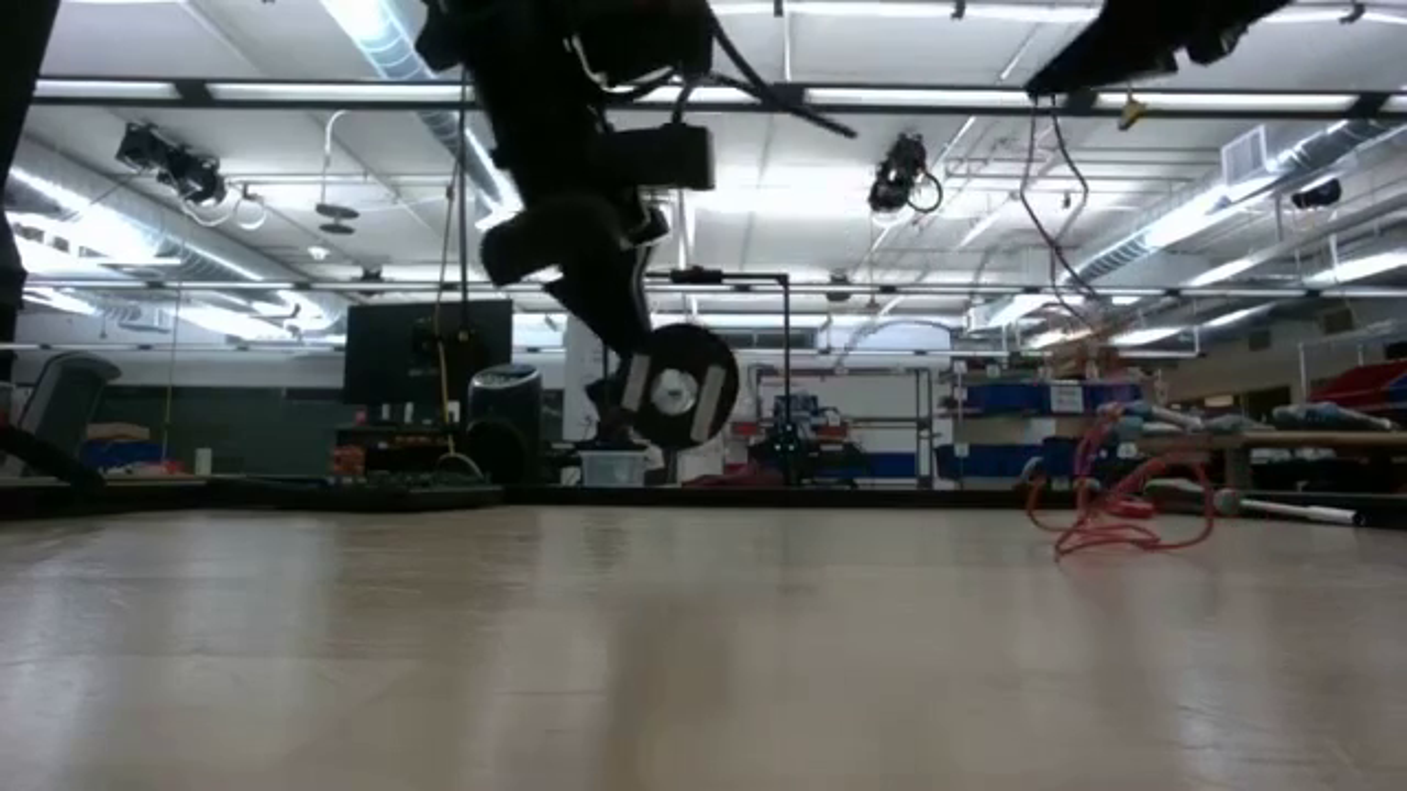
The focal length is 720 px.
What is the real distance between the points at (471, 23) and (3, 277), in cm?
30.0
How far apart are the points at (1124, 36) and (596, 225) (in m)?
0.321
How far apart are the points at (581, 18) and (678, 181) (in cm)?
10.1
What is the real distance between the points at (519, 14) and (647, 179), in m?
0.105
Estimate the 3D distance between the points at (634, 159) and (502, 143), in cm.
7.2
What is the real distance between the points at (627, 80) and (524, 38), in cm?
6.0
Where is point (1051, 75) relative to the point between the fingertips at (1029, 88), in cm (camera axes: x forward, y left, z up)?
-1.7, -0.6, 0.1
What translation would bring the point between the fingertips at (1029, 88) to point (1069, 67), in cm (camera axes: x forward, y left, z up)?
-2.7, -1.1, 0.1
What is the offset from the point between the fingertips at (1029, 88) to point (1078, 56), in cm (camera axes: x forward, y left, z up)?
-3.3, -1.3, 0.5
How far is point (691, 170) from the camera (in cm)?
37.6
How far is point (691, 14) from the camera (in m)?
0.381
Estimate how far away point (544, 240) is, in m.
0.323
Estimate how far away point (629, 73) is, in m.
0.396
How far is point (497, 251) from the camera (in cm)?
32.7
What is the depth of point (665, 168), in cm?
37.7
